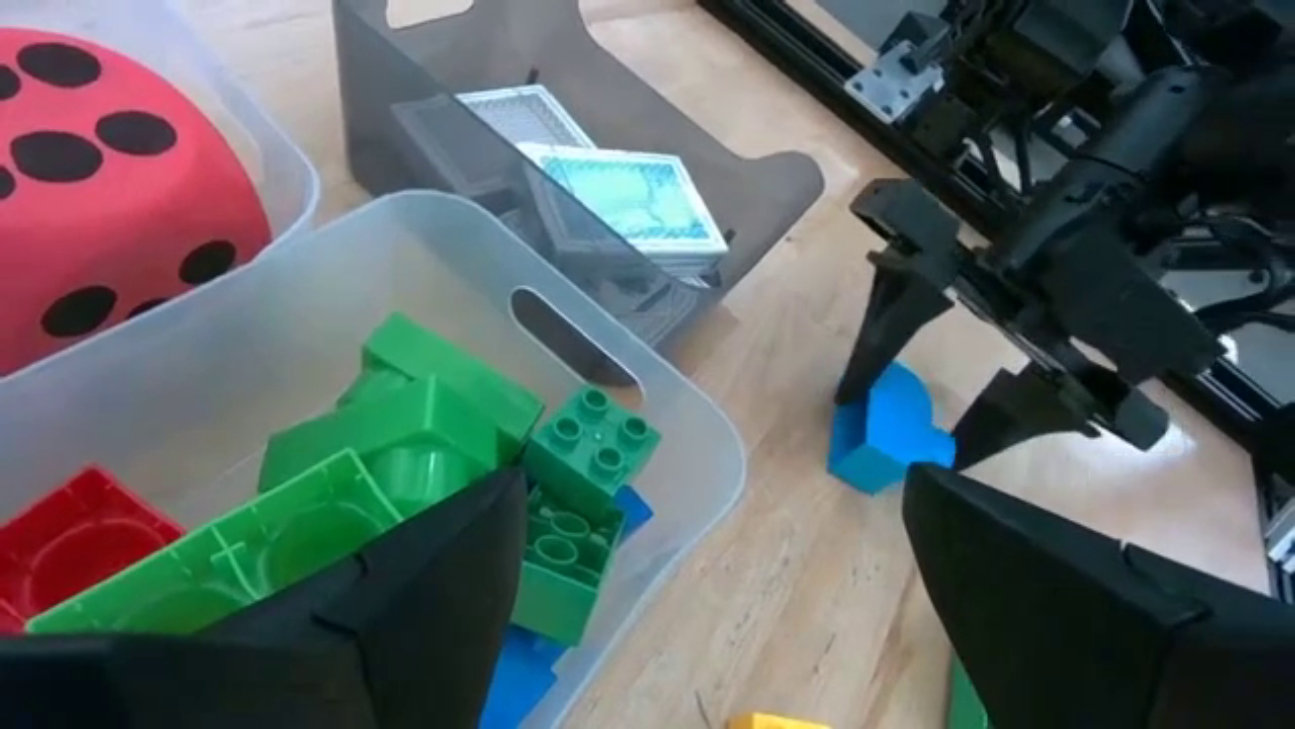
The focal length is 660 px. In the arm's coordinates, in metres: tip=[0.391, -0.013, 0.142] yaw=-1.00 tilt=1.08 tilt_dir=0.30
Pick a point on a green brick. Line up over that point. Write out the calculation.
Green brick: at (595, 442)
Going straight down, the gripper lands at: (540, 632)
Error right in the image ~ 0.009 m
Error up in the image ~ 0.058 m
Image right, in the arm's axes = (cos(yaw), sin(yaw)) = (cos(-1.00), sin(-1.00)) = (0.540, -0.841)
Image up, in the arm's axes = (-sin(yaw), cos(yaw)) = (0.841, 0.540)
Move = error right * image right + error up * image up = 0.009 * (0.540, -0.841) + 0.058 * (0.841, 0.540) = (0.054, 0.024) m
New position = tip + move = (0.391, -0.013) + (0.054, 0.024) = (0.445, 0.011) m
Length of the move = sqrt(0.054**2 + 0.024**2) = 0.059 m
Lined up to begin with (within 0.02 m)? 0.059 >= 0.02, so no
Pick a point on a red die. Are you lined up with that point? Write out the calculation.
Red die: at (132, 215)
Going straight down, the gripper lands at: (540, 632)
Error right in the image ~ -0.125 m
Error up in the image ~ 0.080 m
Image right, in the arm's axes = (cos(yaw), sin(yaw)) = (cos(-1.00), sin(-1.00)) = (0.540, -0.841)
Image up, in the arm's axes = (-sin(yaw), cos(yaw)) = (0.841, 0.540)
Move = error right * image right + error up * image up = -0.125 * (0.540, -0.841) + 0.080 * (0.841, 0.540) = (0.000, 0.148) m
New position = tip + move = (0.391, -0.013) + (0.000, 0.148) = (0.391, 0.135) m
Length of the move = sqrt(0.000**2 + 0.148**2) = 0.148 m
Lined up (within 0.02 m)? 0.148 >= 0.02, so no
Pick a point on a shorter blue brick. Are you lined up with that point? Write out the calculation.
Shorter blue brick: at (887, 438)
Going straight down, the gripper lands at: (540, 632)
Error right in the image ~ 0.162 m
Error up in the image ~ 0.115 m
Image right, in the arm's axes = (cos(yaw), sin(yaw)) = (cos(-1.00), sin(-1.00)) = (0.540, -0.841)
Image up, in the arm's axes = (-sin(yaw), cos(yaw)) = (0.841, 0.540)
Move = error right * image right + error up * image up = 0.162 * (0.540, -0.841) + 0.115 * (0.841, 0.540) = (0.184, -0.074) m
New position = tip + move = (0.391, -0.013) + (0.184, -0.074) = (0.575, -0.087) m
Length of the move = sqrt(0.184**2 + (-0.074)**2) = 0.198 m
Lined up (within 0.02 m)? 0.198 >= 0.02, so no
